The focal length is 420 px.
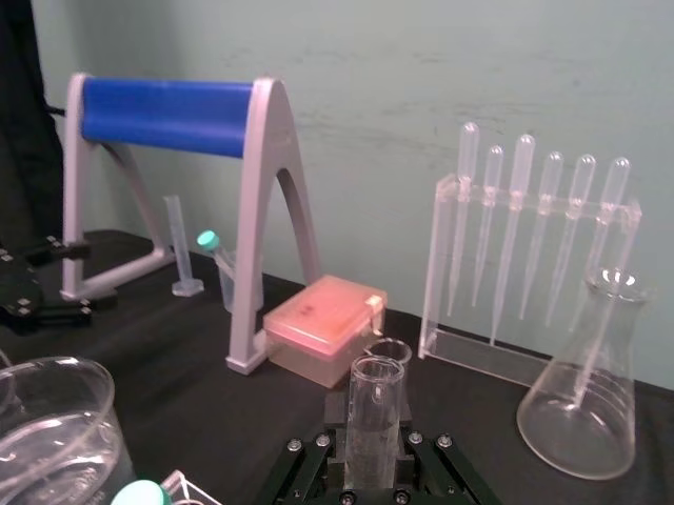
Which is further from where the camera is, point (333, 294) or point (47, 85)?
point (47, 85)

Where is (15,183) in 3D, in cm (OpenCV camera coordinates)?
(-59.6, -13.9, 75.1)

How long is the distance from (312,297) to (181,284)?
22.5 cm

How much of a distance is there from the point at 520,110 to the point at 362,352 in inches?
16.93

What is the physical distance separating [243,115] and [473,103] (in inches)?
15.71

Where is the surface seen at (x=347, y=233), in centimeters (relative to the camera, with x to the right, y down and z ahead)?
(1.2, -5.3, 83.9)

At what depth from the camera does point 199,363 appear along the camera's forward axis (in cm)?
43.5

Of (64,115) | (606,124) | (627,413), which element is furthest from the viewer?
(64,115)

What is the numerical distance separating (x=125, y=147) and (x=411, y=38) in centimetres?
45.1

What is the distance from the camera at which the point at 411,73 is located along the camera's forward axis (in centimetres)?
66.1

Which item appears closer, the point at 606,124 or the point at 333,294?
the point at 333,294

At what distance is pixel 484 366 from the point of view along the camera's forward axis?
0.423 m

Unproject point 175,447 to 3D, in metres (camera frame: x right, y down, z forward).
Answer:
(-0.136, 0.155, 0.339)

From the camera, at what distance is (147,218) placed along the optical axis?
61.4 centimetres

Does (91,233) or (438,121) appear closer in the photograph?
(438,121)

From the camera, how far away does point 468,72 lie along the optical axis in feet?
2.030

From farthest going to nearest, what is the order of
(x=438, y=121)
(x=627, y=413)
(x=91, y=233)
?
1. (x=91, y=233)
2. (x=438, y=121)
3. (x=627, y=413)

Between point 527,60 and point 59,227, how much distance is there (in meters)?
0.900

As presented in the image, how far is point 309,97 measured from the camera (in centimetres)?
77.1

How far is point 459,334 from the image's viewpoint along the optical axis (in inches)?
18.54

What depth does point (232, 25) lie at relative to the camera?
2.612 feet

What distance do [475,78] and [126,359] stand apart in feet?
1.966

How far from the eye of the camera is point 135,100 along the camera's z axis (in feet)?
1.471
